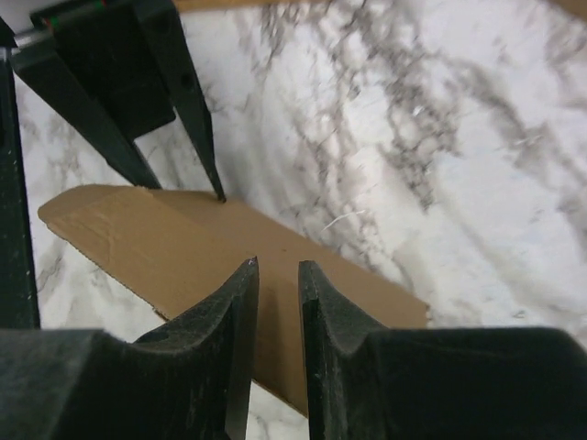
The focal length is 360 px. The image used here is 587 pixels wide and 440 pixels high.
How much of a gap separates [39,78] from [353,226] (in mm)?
232

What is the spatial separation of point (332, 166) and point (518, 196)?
0.153m

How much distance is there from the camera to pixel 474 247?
28.7 cm

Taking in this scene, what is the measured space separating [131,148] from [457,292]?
25.7cm

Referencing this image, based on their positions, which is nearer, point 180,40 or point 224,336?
point 224,336

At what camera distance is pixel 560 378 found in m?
0.031

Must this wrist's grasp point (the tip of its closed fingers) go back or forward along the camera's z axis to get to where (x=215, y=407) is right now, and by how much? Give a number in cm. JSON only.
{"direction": "back", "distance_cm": 8.5}

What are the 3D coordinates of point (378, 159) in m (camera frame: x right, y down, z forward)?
(0.072, -0.054, 0.314)

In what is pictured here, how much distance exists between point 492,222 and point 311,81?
202 mm

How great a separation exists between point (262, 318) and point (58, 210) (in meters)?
0.119

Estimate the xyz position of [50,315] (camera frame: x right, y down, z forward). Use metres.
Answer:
(-0.238, 0.092, 0.348)

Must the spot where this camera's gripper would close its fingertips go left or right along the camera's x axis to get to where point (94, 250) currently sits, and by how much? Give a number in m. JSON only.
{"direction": "left", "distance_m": 0.086}

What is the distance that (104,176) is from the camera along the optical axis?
364 millimetres

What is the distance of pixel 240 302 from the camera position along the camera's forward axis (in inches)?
3.80

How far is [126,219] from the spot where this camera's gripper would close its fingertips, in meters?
0.085

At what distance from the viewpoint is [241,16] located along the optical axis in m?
0.366

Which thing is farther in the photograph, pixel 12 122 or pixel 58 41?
pixel 12 122

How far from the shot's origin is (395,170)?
1.017 ft

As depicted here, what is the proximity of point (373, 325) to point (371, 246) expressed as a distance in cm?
22.7

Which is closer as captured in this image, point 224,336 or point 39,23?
point 224,336

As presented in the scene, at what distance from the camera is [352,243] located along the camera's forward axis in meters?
0.306

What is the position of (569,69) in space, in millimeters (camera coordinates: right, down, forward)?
(229, -127, 298)

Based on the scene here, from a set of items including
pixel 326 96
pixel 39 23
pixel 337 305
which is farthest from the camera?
pixel 326 96

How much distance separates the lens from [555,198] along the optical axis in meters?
0.283

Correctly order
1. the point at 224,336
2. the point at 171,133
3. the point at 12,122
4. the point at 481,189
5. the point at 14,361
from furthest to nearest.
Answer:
1. the point at 12,122
2. the point at 171,133
3. the point at 481,189
4. the point at 224,336
5. the point at 14,361

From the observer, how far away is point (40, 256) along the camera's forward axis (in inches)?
14.24

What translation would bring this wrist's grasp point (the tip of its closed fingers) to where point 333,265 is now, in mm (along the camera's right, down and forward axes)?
(32, 11, 93)
